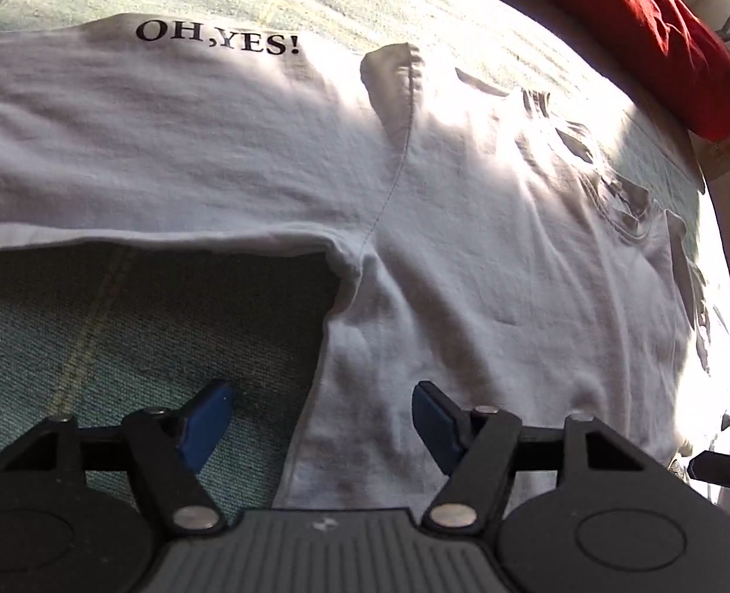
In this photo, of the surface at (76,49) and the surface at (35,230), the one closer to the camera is the surface at (35,230).
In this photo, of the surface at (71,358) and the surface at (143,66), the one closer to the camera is the surface at (71,358).
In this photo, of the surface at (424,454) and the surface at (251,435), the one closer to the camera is the surface at (251,435).
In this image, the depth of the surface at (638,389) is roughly 26 centimeters.
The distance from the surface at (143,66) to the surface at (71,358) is 13 centimeters.
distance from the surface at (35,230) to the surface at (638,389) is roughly 35 centimeters
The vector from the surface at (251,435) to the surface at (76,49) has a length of 19 centimeters.
